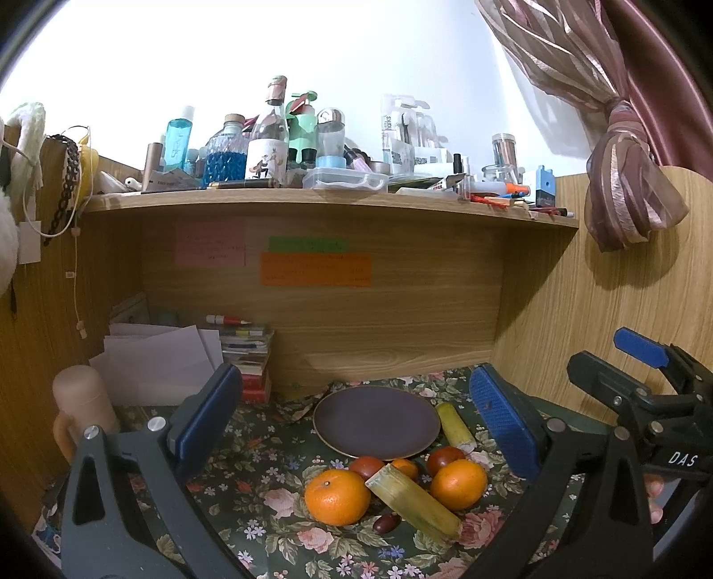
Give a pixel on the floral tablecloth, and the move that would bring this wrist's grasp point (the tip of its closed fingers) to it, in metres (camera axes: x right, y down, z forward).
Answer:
(267,450), offset (-0.124, 0.192, 0.188)

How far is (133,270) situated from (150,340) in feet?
0.575

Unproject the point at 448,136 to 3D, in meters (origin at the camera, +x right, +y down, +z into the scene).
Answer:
(0.200, -0.329, 0.509)

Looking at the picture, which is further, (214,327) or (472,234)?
(472,234)

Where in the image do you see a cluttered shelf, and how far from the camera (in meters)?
(329, 198), 0.269 meters

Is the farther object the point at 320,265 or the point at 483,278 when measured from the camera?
the point at 483,278

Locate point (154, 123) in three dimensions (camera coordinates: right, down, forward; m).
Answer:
(-0.422, -0.345, 0.377)

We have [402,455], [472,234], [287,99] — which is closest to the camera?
[402,455]

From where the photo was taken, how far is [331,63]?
1.413ft

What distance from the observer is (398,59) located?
45.1 centimetres

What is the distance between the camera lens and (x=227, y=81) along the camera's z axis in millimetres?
396

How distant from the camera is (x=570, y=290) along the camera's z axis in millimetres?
371

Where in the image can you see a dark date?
(386, 523)

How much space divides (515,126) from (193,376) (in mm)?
853

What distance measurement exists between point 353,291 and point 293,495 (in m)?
0.363

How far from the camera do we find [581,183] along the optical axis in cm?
32.1

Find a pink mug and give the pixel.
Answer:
(82,408)

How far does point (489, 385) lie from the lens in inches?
3.49

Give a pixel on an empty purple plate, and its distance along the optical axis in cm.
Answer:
[377, 421], 39.9 cm

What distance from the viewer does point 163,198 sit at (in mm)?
234

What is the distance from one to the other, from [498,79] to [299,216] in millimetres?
648

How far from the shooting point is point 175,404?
0.329m
